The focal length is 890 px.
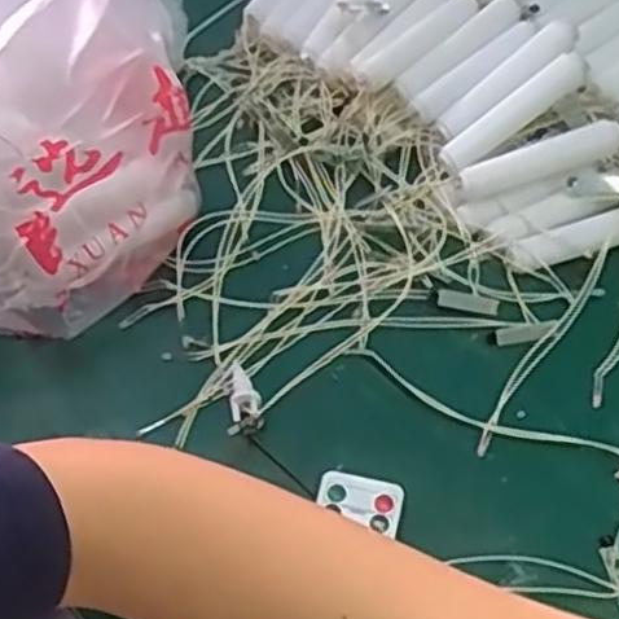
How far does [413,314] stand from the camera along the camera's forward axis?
475mm

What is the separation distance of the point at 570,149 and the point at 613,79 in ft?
0.23

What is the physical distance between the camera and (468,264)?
48.8 cm

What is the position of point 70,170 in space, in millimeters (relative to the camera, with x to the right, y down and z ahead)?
(-119, -68, 439)

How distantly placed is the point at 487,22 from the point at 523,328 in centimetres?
19.1

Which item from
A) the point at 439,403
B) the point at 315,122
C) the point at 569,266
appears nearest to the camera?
the point at 439,403

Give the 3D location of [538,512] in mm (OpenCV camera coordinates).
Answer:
(105, 94, 411)

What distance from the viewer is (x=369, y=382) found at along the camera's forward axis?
452 mm

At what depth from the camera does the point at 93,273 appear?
460 millimetres

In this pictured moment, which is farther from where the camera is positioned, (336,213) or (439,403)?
(336,213)

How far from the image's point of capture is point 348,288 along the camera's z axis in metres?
0.48

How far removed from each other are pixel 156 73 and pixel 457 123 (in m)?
0.17

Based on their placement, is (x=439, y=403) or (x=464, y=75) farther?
(x=464, y=75)

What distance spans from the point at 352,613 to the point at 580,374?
8.85 inches

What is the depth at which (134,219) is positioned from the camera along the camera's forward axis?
0.45 meters

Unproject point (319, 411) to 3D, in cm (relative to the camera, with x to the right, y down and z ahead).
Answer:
(0.4, 5.1, 44.0)

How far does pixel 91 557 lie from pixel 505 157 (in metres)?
0.33

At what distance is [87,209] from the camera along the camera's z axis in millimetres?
461

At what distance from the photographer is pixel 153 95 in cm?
43.5

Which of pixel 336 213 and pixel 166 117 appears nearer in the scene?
pixel 166 117

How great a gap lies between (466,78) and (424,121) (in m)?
0.03

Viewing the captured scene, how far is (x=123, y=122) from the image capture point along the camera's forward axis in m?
0.43

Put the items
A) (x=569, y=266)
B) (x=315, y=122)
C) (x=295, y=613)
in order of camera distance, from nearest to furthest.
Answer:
(x=295, y=613) < (x=569, y=266) < (x=315, y=122)
